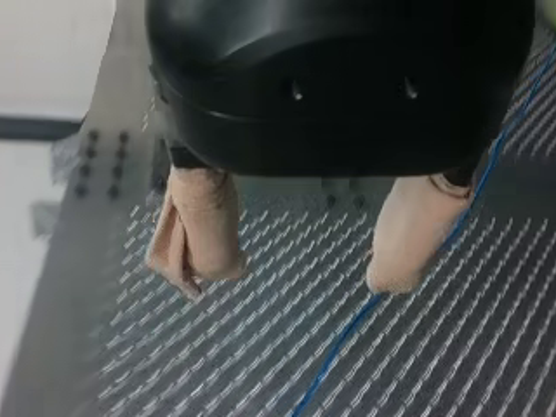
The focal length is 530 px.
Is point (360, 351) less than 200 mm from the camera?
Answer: nope
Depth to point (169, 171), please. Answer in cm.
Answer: 53.6 cm
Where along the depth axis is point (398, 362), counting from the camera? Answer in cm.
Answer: 39.8 cm
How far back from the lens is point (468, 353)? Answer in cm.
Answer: 41.3 cm
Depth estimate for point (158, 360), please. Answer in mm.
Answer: 369 mm
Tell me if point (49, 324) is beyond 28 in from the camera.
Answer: nope
